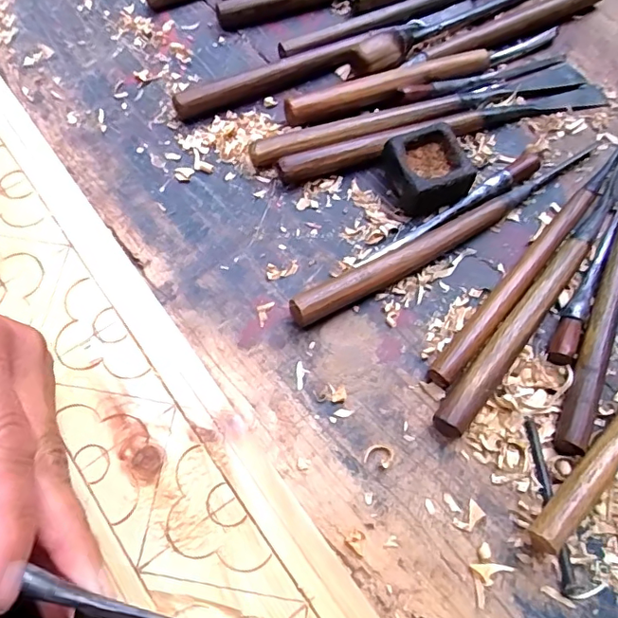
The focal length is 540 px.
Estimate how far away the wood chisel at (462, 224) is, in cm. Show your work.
Edge pixels: (288, 305), (596, 147)
Actual span ≈ 22.1 cm
Span in pixels = √((596 − 288)² + (305 − 147)²) = 346 px
Depth = focal length × actual span ÷ span in pixels = 540 × 22.1 ÷ 346 = 34.5 cm
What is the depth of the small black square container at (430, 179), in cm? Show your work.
Edge pixels: (387, 188), (462, 147)
Actual span ≈ 5.7 cm
Span in pixels = √((462 − 387)² + (188 − 147)²) = 85 px
Depth = focal length × actual span ÷ span in pixels = 540 × 5.7 ÷ 85 = 36.2 cm
